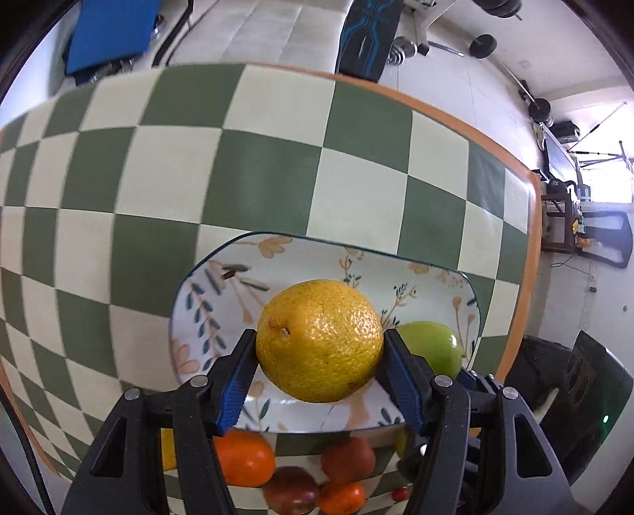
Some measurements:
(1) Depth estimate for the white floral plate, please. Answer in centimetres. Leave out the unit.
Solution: 16.0
